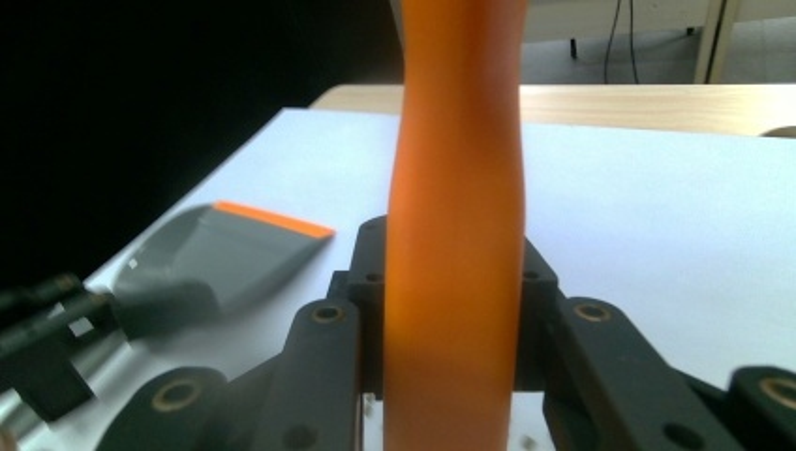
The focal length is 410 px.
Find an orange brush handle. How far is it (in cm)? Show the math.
Location: (457, 215)
Edges: (389, 223), (522, 227)
Apparent size = √((522 − 389)² + (227 − 223)²) = 133 px
Real size ≈ 2.3 cm
Depth = focal length × real size / apparent size = 410 × 2.3 / 133 = 7.1 cm
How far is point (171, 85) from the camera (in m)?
0.942
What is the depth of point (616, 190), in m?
0.288
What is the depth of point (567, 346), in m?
0.067
